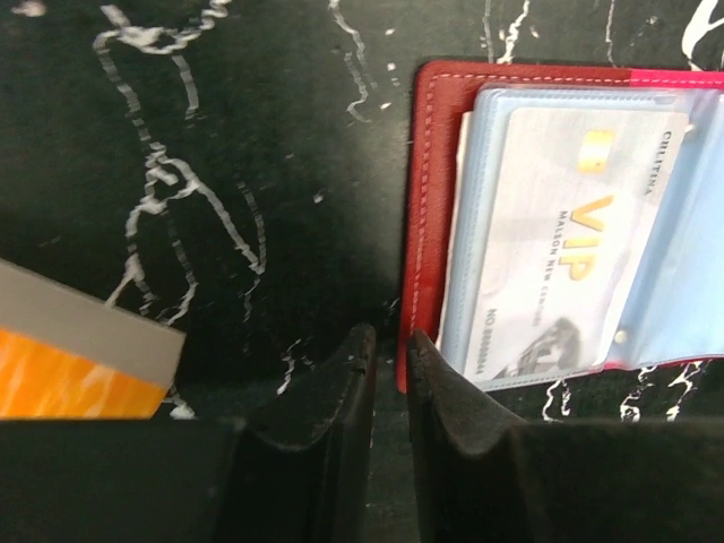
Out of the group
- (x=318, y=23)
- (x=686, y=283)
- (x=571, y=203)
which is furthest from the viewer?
(x=686, y=283)

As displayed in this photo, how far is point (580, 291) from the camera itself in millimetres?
147

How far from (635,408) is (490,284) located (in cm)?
11.0

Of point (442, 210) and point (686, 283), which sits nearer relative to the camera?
point (442, 210)

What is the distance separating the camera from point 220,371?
15.3 centimetres

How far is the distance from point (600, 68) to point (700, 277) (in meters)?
0.081

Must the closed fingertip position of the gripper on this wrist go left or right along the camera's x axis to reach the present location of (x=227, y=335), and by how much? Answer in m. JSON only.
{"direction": "left", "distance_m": 0.048}

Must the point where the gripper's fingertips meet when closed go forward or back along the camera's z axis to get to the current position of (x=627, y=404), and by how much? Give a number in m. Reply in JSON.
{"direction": "forward", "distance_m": 0.044}

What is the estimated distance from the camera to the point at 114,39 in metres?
0.107

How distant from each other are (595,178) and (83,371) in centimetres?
13.9

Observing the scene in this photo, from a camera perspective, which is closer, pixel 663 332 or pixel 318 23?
pixel 318 23

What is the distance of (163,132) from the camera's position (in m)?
0.118

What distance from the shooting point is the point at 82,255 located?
0.423 ft

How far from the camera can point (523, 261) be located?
0.450 ft

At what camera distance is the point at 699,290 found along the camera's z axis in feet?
0.516

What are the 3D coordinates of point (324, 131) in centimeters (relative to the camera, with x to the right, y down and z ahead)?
(-0.9, -3.5, 12.3)

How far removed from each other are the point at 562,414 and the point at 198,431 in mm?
187

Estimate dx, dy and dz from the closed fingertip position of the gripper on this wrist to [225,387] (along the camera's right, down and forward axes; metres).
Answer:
(-0.051, 0.017, 0.007)

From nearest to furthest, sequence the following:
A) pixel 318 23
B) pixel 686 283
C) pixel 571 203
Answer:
1. pixel 318 23
2. pixel 571 203
3. pixel 686 283

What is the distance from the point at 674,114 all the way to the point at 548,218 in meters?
0.044

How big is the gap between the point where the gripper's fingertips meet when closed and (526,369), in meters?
0.049

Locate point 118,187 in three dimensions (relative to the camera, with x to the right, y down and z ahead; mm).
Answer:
(-59, -20, 122)

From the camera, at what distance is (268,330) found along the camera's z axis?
14.9 centimetres

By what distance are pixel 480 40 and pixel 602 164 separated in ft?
0.154

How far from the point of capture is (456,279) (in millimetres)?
138

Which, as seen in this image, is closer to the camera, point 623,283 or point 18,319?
point 18,319

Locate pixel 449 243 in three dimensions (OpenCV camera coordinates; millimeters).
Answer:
(25, -8, 136)
